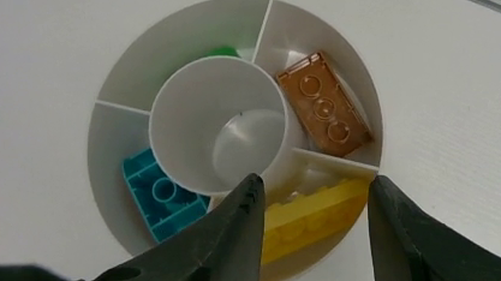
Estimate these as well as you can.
When the round white dish seen at x=97, y=153 is moved to the yellow lego seen at x=316, y=214, is the motion up or down in the image? down
right or left: where does the yellow lego seen at x=316, y=214 have to go to get to the round white dish seen at x=97, y=153? left
